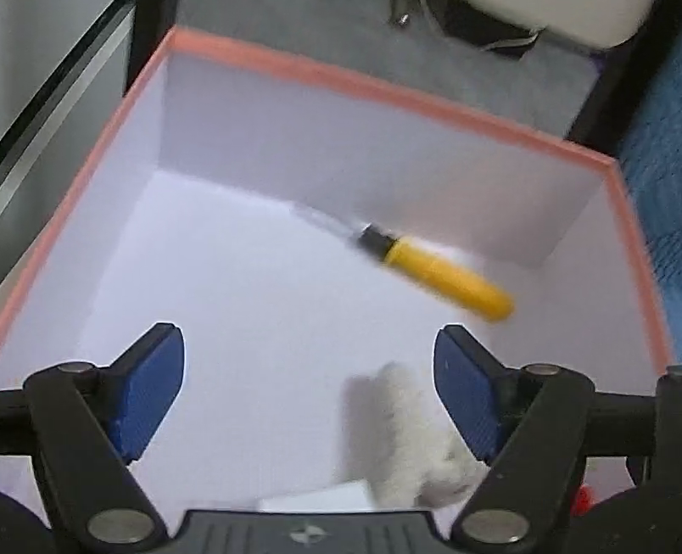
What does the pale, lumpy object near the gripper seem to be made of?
It seems to be made of a soft, fuzzy fabric.
Please tell me the depth of the white plush toy near [410, 439] as seen from the camera. Reply in plain English.
The white plush toy near [410, 439] sits about 13.5 inches away.
I need to know: is point [417, 478] over 20 inches from the camera?
Nope.
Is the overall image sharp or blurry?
Blurry
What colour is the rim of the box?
The rim of the box is a pinkish-orange colour.
Would point [396, 444] be farther from the viewpoint than the yellow-handled screwdriver near [440, 282]?
Nope.
